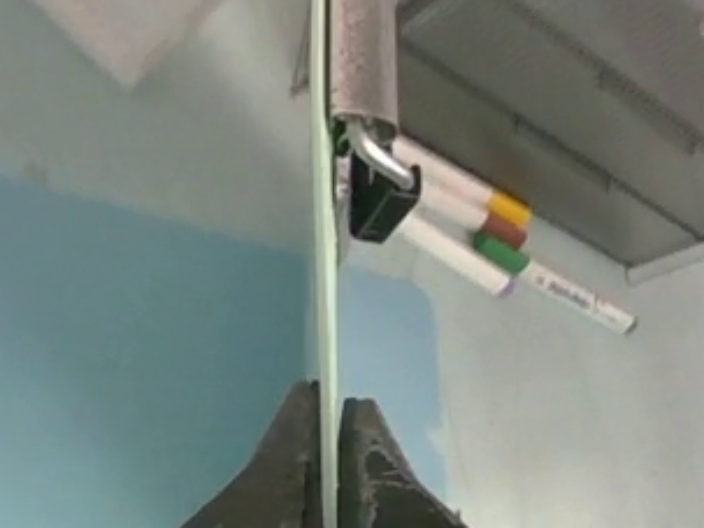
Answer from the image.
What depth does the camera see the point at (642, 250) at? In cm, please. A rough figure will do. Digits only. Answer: 57
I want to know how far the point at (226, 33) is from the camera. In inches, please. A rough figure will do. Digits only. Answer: 18
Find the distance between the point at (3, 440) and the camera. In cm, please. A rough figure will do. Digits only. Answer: 33
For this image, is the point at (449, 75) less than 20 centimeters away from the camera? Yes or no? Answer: No.
